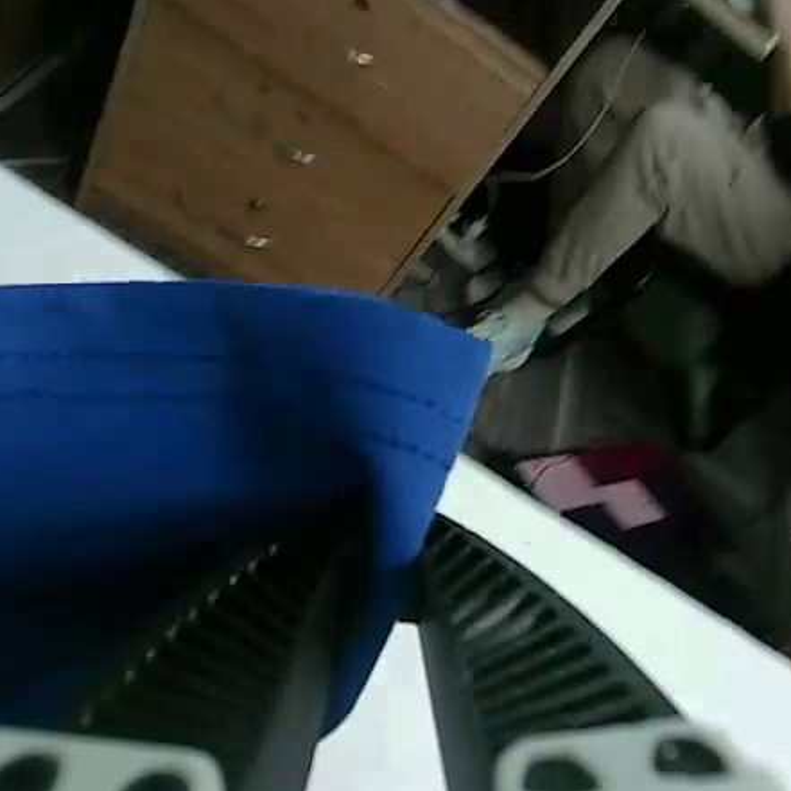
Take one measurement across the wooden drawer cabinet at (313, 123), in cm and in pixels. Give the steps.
True size: about 60.8 cm
Endpoints: (119, 62), (481, 177)
Size in pixels = sqrt((481 - 119)^2 + (177 - 62)^2) = 380 px
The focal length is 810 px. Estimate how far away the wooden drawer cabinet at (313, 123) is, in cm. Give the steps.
Depth = focal length * true size / size in pixels = 810 * 60.8 / 380 = 129.6 cm
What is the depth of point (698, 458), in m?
2.06
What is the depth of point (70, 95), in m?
1.65
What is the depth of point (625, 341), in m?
2.06
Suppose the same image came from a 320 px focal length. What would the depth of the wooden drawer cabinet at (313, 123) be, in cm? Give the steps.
Depth = focal length * true size / size in pixels = 320 * 60.8 / 380 = 51.2 cm
